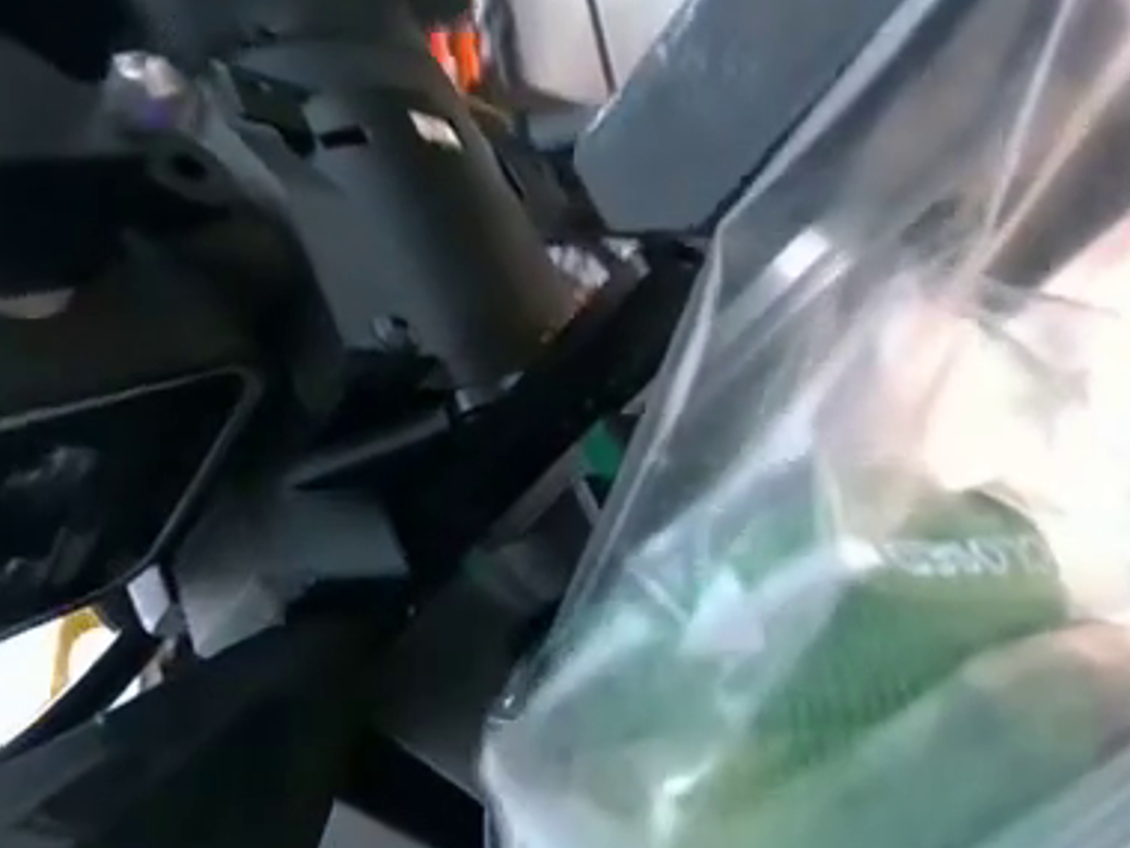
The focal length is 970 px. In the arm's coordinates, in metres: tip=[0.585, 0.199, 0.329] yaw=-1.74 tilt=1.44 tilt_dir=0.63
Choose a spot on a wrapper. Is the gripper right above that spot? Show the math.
Wrapper: at (741, 742)
Spot straight below the gripper: (660, 633)
Error right in the picture ≈ 0.032 m
Error up in the picture ≈ -0.016 m
Picture right, in the arm's axes = (cos(yaw), sin(yaw)) = (cos(-1.74), sin(-1.74)) = (-0.168, -0.986)
Picture up, in the arm's axes = (-sin(yaw), cos(yaw)) = (0.986, -0.168)
Move = error right · picture right + error up · picture up = 0.032 · (-0.168, -0.986) + (-0.016) · (0.986, -0.168) = (-0.021, -0.029) m
Goal = tip + move = (0.585, 0.199) + (-0.021, -0.029) = (0.564, 0.170) m
Distance to move = √((-0.021)² + (-0.029)²) = 0.036 m
Lined up (within 0.02 m)? 0.036 ≥ 0.02, so no
